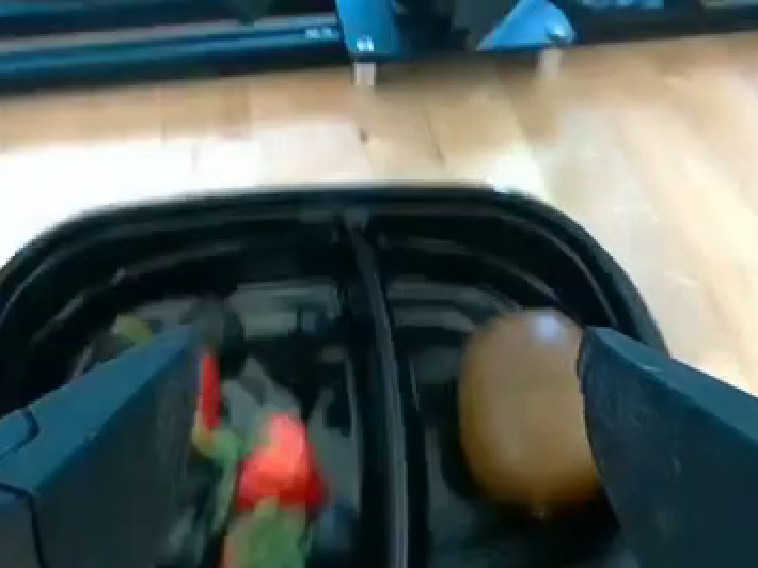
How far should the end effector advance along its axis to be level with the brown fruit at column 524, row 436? Approx. 8.6 cm.
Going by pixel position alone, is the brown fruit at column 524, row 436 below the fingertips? Yes.
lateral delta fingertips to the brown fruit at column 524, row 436 5.1 cm right.
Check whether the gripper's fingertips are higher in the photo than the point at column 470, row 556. Yes.
